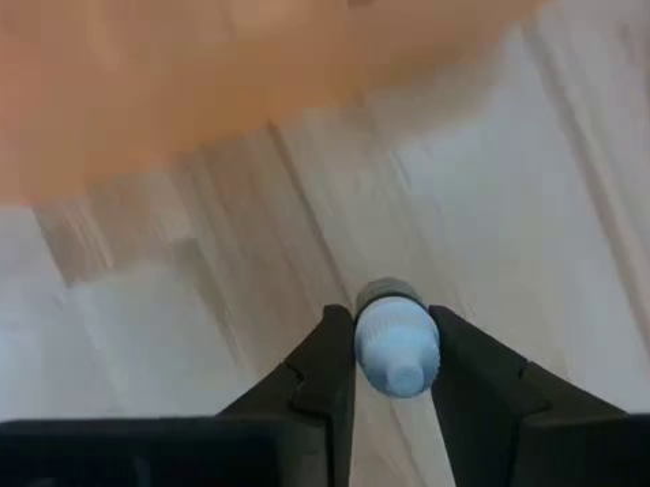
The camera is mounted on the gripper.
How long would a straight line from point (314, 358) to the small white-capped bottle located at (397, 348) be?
~1.6 centimeters
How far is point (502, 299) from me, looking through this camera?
~12.8 centimeters
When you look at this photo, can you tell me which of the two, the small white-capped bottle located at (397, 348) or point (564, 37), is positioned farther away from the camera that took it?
Point (564, 37)
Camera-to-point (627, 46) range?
~12.2 centimeters
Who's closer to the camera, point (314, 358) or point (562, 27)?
Point (314, 358)
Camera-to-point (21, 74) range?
~13.5 centimeters
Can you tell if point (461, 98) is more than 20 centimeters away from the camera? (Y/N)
N
